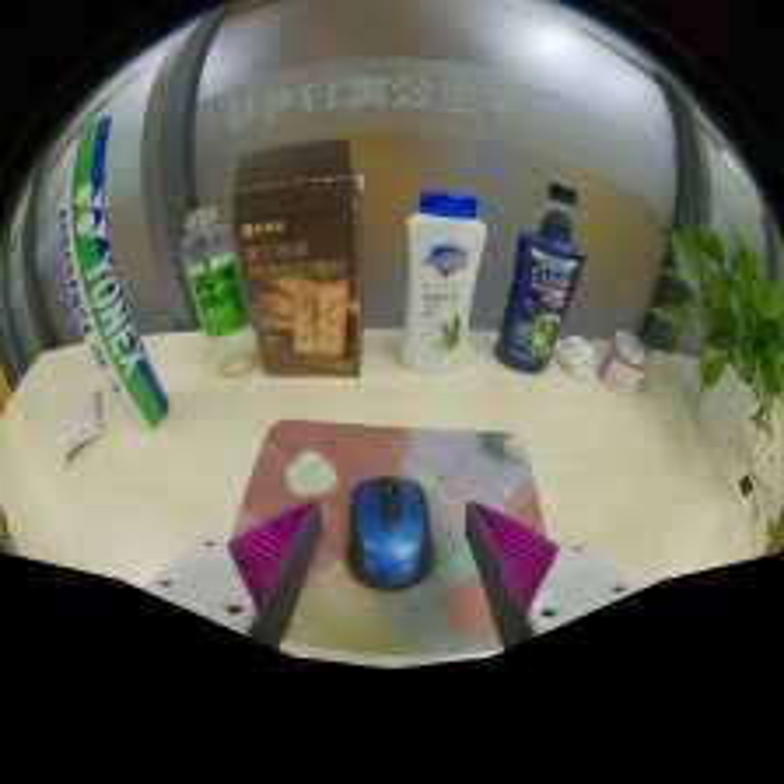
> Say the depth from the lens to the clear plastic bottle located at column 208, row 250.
24.6 cm
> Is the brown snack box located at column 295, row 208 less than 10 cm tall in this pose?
no
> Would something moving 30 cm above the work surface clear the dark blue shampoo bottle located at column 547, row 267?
yes
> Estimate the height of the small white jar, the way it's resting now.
6.9 cm
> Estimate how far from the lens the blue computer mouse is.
18.8 cm
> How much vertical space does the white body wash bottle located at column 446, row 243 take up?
19.6 cm
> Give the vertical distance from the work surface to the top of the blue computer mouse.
4.1 cm
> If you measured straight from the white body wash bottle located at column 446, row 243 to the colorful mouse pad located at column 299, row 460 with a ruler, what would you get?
24.1 cm
